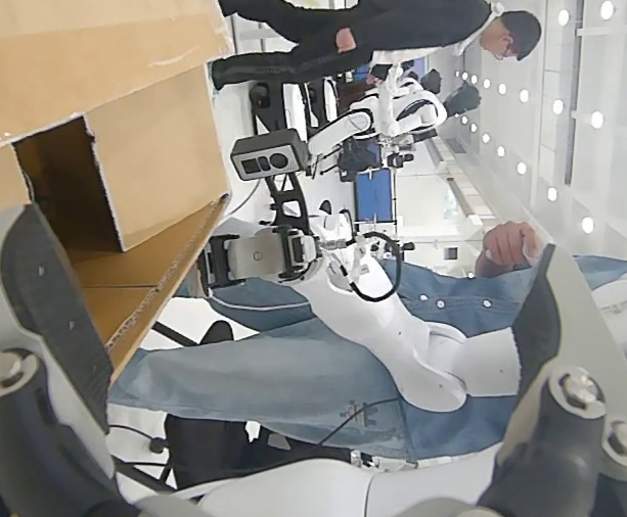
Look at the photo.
I need the actual distance from the point at (x=520, y=80) to the point at (x=533, y=180), not the on-screen one.
1.50 m

Estimate, in the real 3D scene, the distance from the point at (x=435, y=375) to the point at (x=605, y=173).
7.27 m

closer one? the point at (x=520, y=80) / the point at (x=83, y=86)
the point at (x=83, y=86)

In this picture, how far from the camera is the point at (x=48, y=60)?
0.20 m

Can you measure the point at (x=494, y=90) to the point at (x=83, y=86)?
7.89 m

In this photo, does the point at (x=494, y=90) lie less than 5 m from the point the shot was taken from?
no

how far away is the point at (x=605, y=173) from the camera in this shot
6.74 m

